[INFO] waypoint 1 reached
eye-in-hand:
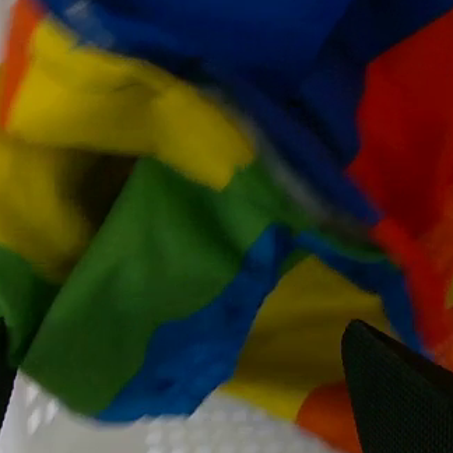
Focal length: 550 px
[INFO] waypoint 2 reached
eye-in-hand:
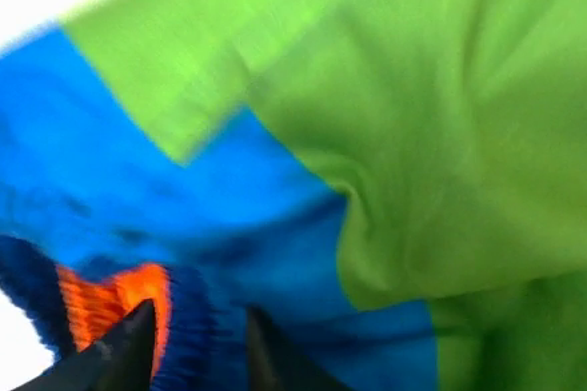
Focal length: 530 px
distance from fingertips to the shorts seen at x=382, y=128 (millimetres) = 79
